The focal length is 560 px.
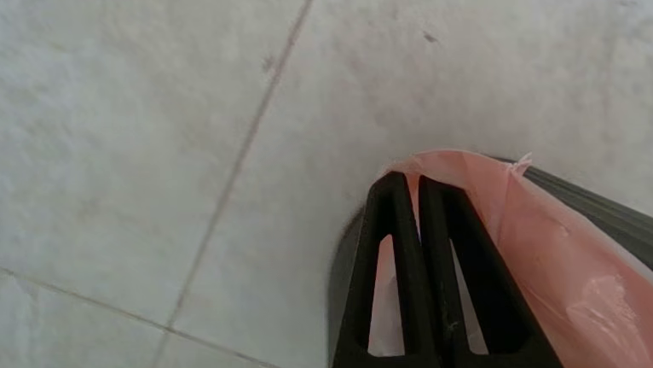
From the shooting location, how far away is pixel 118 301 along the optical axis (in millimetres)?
384

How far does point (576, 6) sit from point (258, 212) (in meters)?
0.246

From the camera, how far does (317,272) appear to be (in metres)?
0.382

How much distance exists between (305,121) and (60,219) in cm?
17.2

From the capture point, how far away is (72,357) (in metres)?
0.392

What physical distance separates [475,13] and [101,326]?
12.84 inches

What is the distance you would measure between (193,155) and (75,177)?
7.6 centimetres

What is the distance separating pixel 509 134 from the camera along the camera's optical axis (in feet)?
1.197

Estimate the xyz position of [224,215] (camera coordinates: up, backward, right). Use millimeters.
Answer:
(-21, -374, -67)

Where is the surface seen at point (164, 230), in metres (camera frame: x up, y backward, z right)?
(-0.032, -0.375, -0.107)

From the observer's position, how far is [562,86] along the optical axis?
0.358 metres

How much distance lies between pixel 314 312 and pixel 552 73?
0.229m

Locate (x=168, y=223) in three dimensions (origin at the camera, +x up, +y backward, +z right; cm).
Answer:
(-2.6, -37.4, -10.4)

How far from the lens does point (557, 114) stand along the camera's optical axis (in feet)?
1.187

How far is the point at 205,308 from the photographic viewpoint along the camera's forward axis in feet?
1.267

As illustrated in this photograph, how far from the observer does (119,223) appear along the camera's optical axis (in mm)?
373

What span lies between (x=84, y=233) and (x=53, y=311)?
0.061 meters

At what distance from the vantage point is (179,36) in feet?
1.152
